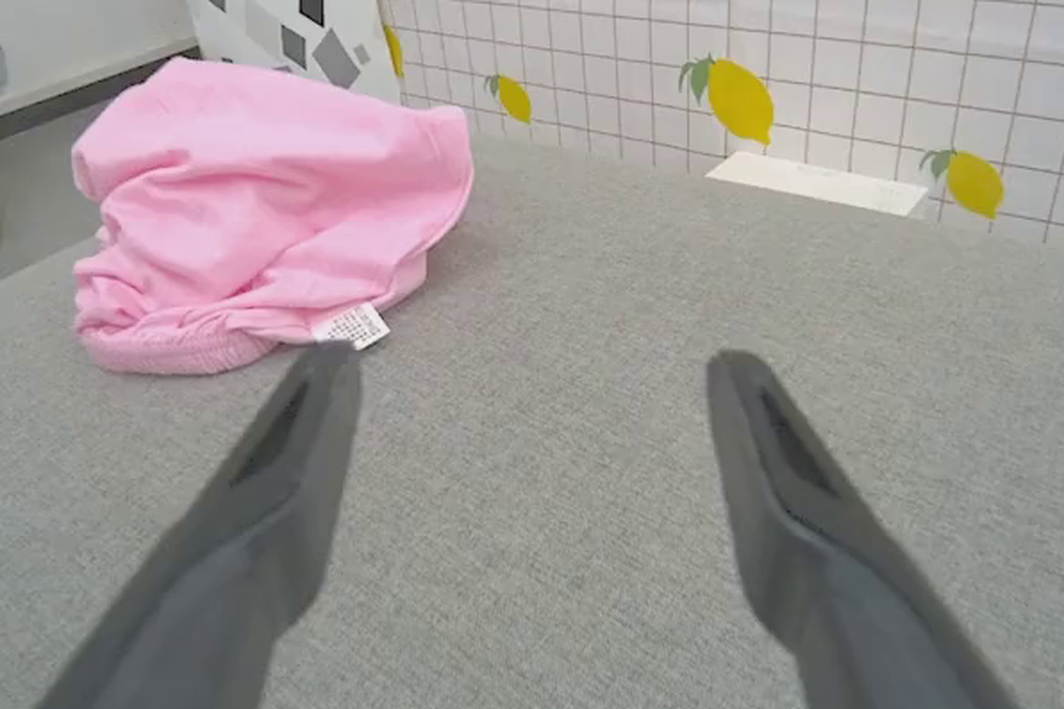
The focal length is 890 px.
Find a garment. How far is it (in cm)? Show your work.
Location: (274, 183)
Opposite edges: (102, 216), (459, 216)
Size in the image = 459 - 102 = 357 px
Physical size ≈ 14.8 cm
Distance from the camera = focal length × physical size / size in the image = 890 × 14.8 / 357 = 36.9 cm
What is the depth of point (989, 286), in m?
0.351
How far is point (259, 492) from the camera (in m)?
0.083
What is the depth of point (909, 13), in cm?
82.3
